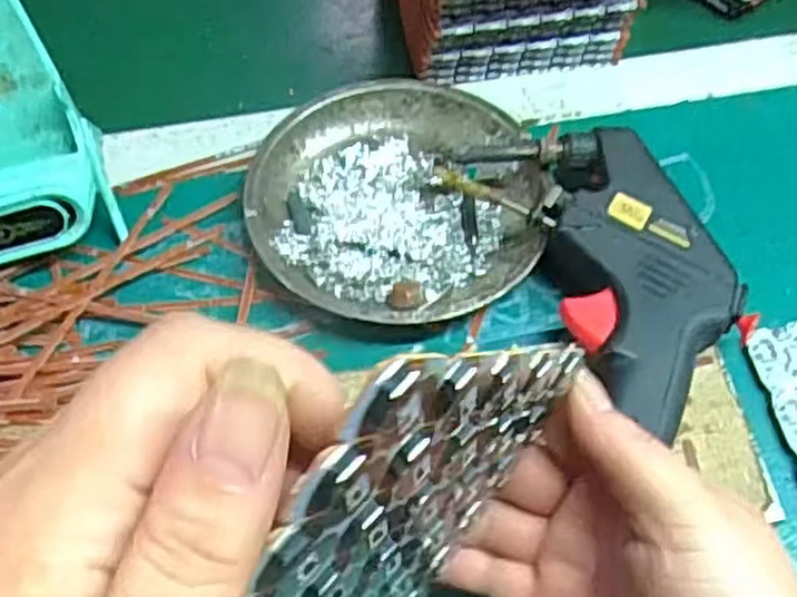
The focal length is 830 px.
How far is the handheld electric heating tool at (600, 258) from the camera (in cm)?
37.5
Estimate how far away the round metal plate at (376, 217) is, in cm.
40.3
